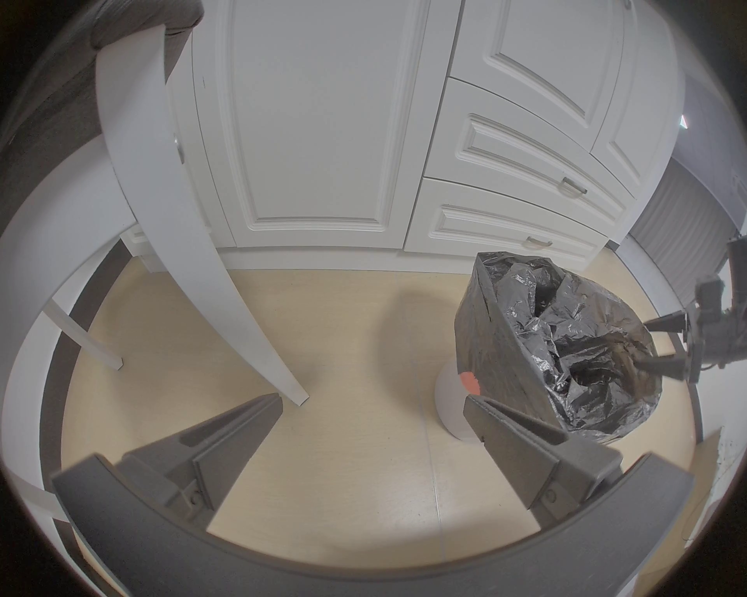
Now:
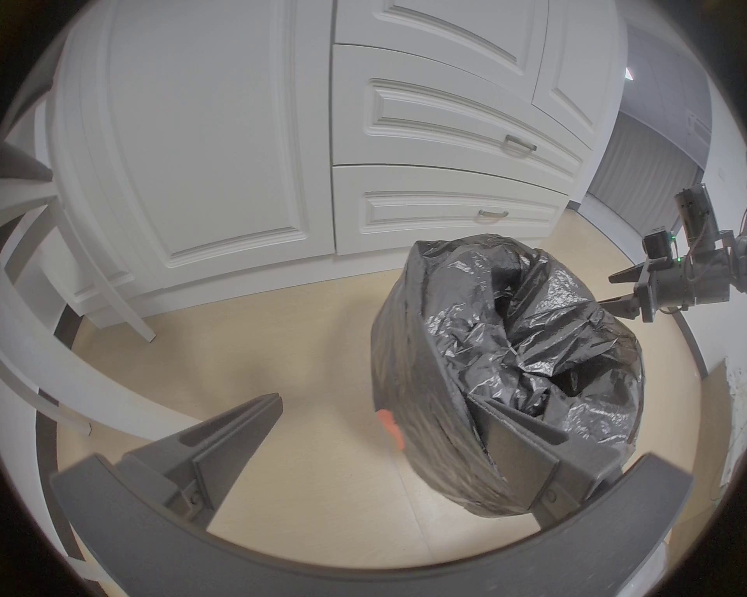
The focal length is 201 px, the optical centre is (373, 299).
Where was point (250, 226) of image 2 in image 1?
[339, 210]
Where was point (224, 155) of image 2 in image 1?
[335, 145]
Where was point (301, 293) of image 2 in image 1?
[362, 277]
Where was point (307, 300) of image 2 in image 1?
[367, 284]
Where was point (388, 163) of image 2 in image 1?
[466, 184]
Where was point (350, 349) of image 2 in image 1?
[402, 333]
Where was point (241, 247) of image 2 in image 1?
[324, 226]
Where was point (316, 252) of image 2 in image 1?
[387, 245]
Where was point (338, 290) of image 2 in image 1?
[395, 281]
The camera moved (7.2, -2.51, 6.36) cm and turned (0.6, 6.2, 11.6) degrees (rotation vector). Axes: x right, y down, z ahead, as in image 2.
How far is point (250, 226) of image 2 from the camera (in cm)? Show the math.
Match in image 1: (339, 210)
Lens distortion: too large to triangulate
Depth by eye ≈ 30.7 cm
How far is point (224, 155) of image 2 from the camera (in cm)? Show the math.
Match in image 1: (335, 145)
Lens distortion: too large to triangulate
Depth by eye ≈ 20.8 cm
